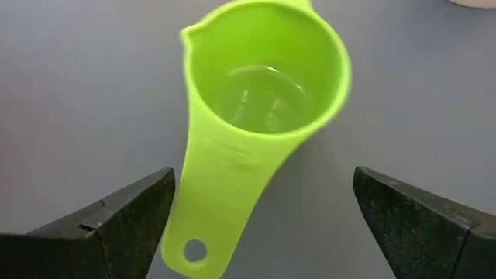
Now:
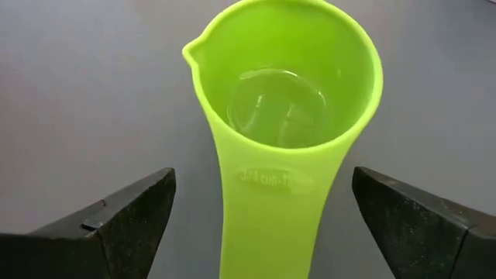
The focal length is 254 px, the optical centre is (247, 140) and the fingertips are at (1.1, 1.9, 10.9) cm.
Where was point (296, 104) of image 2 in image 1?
[279, 97]
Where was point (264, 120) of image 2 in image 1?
[250, 114]
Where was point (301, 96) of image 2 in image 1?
[282, 90]
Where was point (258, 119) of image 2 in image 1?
[244, 113]
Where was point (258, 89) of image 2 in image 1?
[244, 84]
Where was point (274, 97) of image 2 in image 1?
[259, 91]
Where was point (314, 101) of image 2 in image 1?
[294, 94]
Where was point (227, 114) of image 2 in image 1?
[215, 107]
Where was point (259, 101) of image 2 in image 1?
[245, 96]
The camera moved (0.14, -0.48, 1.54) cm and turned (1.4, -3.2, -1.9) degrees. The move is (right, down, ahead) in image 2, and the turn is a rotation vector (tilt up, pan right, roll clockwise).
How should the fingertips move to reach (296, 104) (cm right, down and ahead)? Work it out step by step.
Match in image 1: (279, 97)
Lens distortion: small
Without the rotation = (279, 97) rotated by (-1.4, 3.2, 1.9) degrees = (295, 104)
Shift in x = 295 − 296 = -1 px, too small to triangulate
Depth by eye ≈ 15.0 cm
Right of the camera = (x − centre x) × depth / focal length = (296 − 247) × 15.0 / 254 = 2.9 cm
Down from the camera = (y − centre y) × depth / focal length = (104 − 140) × 15.0 / 254 = -2.1 cm
From the fingertips = (right, down, depth) − fingertips = (2.9, -2.1, 15.0) − (1.1, 1.9, 10.9) = (1.8, -4.0, 4.1) cm
Between the fingers? no
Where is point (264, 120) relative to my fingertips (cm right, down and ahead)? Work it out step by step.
Match in image 1: (250, 114)
Lens distortion: small
Without the rotation = (250, 114) rotated by (-1.4, 3.2, 1.9) degrees = (265, 121)
Shift in x = 265 − 264 = 1 px, too small to triangulate
Depth by eye ≈ 14.8 cm
Right of the camera = (x − centre x) × depth / focal length = (264 − 247) × 14.8 / 254 = 1.0 cm
Down from the camera = (y − centre y) × depth / focal length = (120 − 140) × 14.8 / 254 = -1.2 cm
From the fingertips = (right, down, depth) − fingertips = (1.0, -1.2, 14.8) − (1.1, 1.9, 10.9) = (-0.1, -3.1, 3.9) cm
Between the fingers? no
